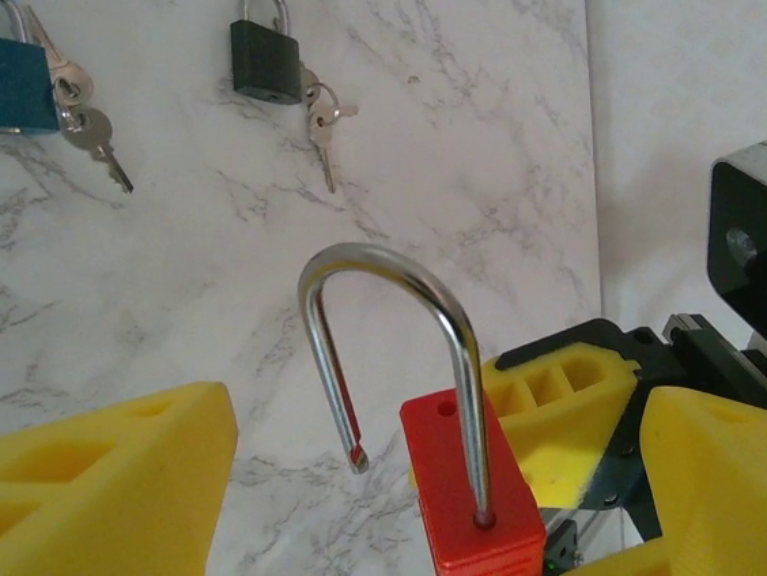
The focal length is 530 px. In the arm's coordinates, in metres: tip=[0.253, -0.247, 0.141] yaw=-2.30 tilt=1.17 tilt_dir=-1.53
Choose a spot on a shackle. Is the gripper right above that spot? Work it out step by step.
Shackle: pixel (403, 270)
Spot straight below the gripper: (71, 378)
Error right in the image ≈ -0.025 m (as if seen from straight overhead; perspective puts the point's pixel right of the landing spot)
Error up in the image ≈ 0.022 m
Image right, in the arm's axes = (cos(yaw), sin(yaw)) = (cos(-2.30), sin(-2.30)) = (-0.666, -0.746)
Image up, in the arm's axes = (-sin(yaw), cos(yaw)) = (0.746, -0.666)
Move = error right × image right + error up × image up = -0.025 × (-0.666, -0.746) + 0.022 × (0.746, -0.666) = (0.033, 0.004) m
Target = tip + move = (0.253, -0.247) + (0.033, 0.004) = (0.286, -0.243) m
Distance to move = √(0.033² + 0.004²) = 0.033 m
Lined up (within 0.02 m)? 0.033 ≥ 0.02, so no
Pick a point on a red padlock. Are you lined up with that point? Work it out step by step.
Red padlock: pixel (482, 520)
Spot straight below the gripper: (71, 378)
Error right in the image ≈ 0.010 m
Error up in the image ≈ -0.020 m
Image right, in the arm's axes = (cos(yaw), sin(yaw)) = (cos(-2.30), sin(-2.30)) = (-0.666, -0.746)
Image up, in the arm's axes = (-sin(yaw), cos(yaw)) = (0.746, -0.666)
Move = error right × image right + error up × image up = 0.010 × (-0.666, -0.746) + (-0.020) × (0.746, -0.666) = (-0.022, 0.006) m
Target = tip + move = (0.253, -0.247) + (-0.022, 0.006) = (0.231, -0.241) m
Distance to move = √((-0.022)² + 0.006²) = 0.023 m
Lined up (within 0.02 m)? 0.023 ≥ 0.02, so no
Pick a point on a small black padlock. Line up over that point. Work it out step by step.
Small black padlock: pixel (267, 68)
Spot straight below the gripper: (71, 378)
Error right in the image ≈ 0.053 m
Error up in the image ≈ 0.124 m
Image right, in the arm's axes = (cos(yaw), sin(yaw)) = (cos(-2.30), sin(-2.30)) = (-0.666, -0.746)
Image up, in the arm's axes = (-sin(yaw), cos(yaw)) = (0.746, -0.666)
Move = error right × image right + error up × image up = 0.053 × (-0.666, -0.746) + 0.124 × (0.746, -0.666) = (0.057, -0.122) m
Target = tip + move = (0.253, -0.247) + (0.057, -0.122) = (0.310, -0.369) m
Distance to move = √(0.057² + (-0.122)²) = 0.135 m
Lined up before the move (within 0.02 m)? 0.135 ≥ 0.02, so no
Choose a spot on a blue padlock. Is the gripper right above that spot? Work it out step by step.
Blue padlock: pixel (29, 112)
Spot straight below the gripper: (71, 378)
Error right in the image ≈ -0.025 m
Error up in the image ≈ 0.074 m
Image right, in the arm's axes = (cos(yaw), sin(yaw)) = (cos(-2.30), sin(-2.30)) = (-0.666, -0.746)
Image up, in the arm's axes = (-sin(yaw), cos(yaw)) = (0.746, -0.666)
Move = error right × image right + error up × image up = -0.025 × (-0.666, -0.746) + 0.074 × (0.746, -0.666) = (0.072, -0.031) m
Target = tip + move = (0.253, -0.247) + (0.072, -0.031) = (0.325, -0.278) m
Distance to move = √(0.072² + (-0.031)²) = 0.078 m
Lined up (within 0.02 m)? 0.078 ≥ 0.02, so no
